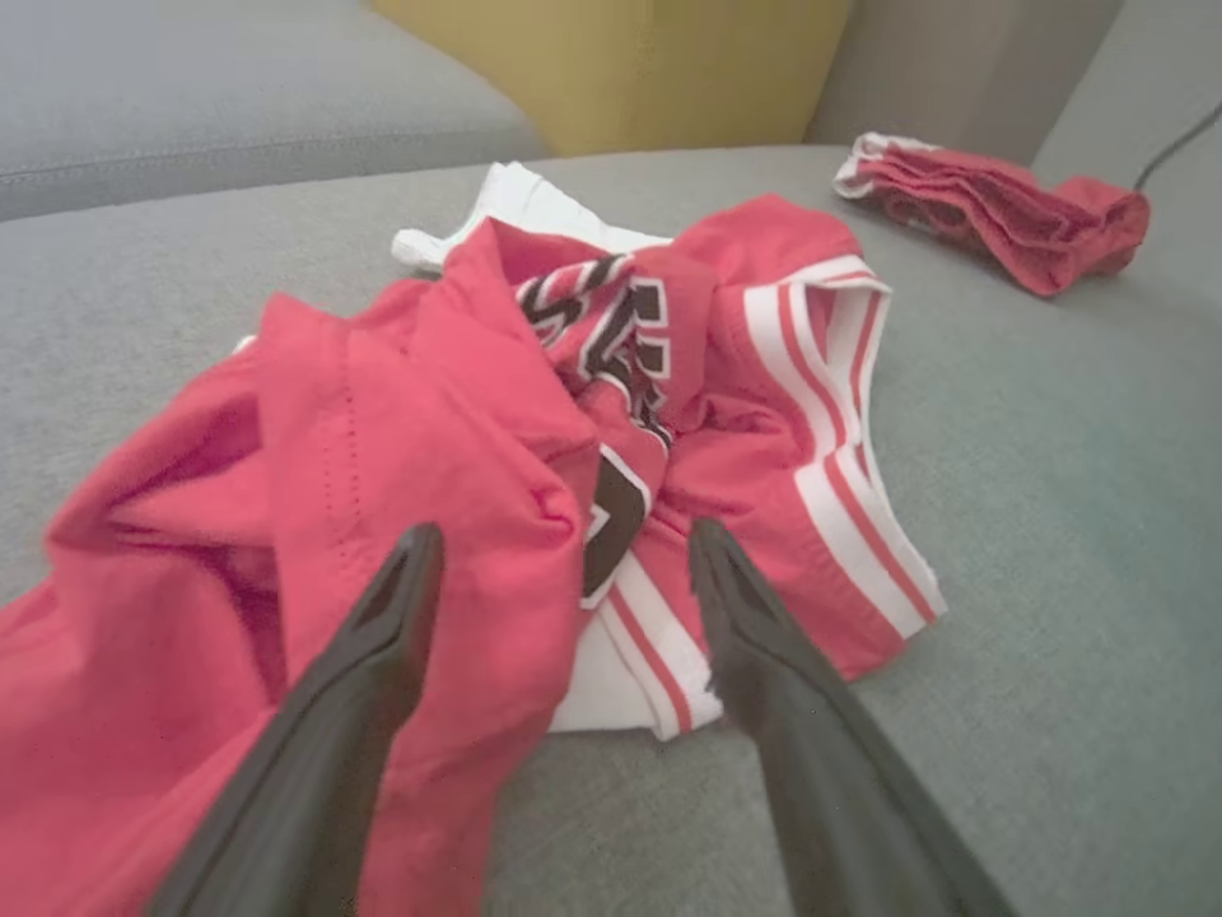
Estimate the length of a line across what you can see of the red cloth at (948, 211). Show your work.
Real size: about 18.8 cm
Endpoints: (835, 187), (1134, 251)
Size in the image = sqrt((1134 - 835)^2 + (251 - 187)^2) = 306 px
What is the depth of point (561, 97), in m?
0.637
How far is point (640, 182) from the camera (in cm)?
38.0
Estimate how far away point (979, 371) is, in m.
0.276
